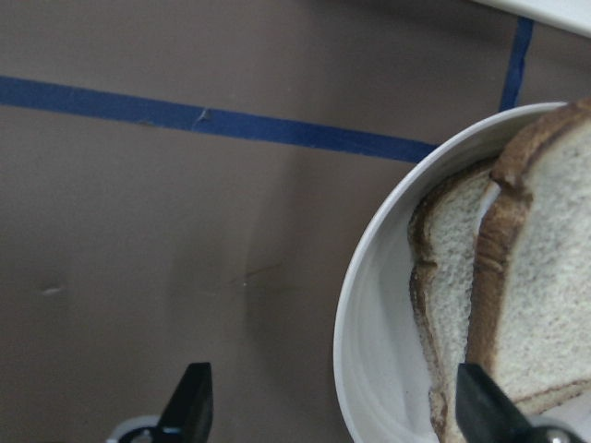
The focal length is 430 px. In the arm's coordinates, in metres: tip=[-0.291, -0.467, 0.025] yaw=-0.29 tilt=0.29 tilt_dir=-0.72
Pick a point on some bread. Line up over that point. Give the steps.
Bread: pixel (530, 317)
Going straight down, the gripper lands at: (303, 330)
Gap right in the picture ≈ 0.091 m
Gap up in the picture ≈ 0.010 m
Picture right, in the arm's axes = (cos(yaw), sin(yaw)) = (cos(-0.29), sin(-0.29)) = (0.958, -0.286)
Picture up, in the arm's axes = (-sin(yaw), cos(yaw)) = (0.286, 0.958)
Move = gap right * picture right + gap up * picture up = 0.091 * (0.958, -0.286) + 0.010 * (0.286, 0.958) = (0.090, -0.016) m
New position = tip + move = (-0.291, -0.467) + (0.090, -0.016) = (-0.201, -0.483) m
Length of the move = sqrt(0.090^2 + (-0.016)^2) = 0.091 m
Already lined up (within 0.02 m)? 0.091 >= 0.02, so no
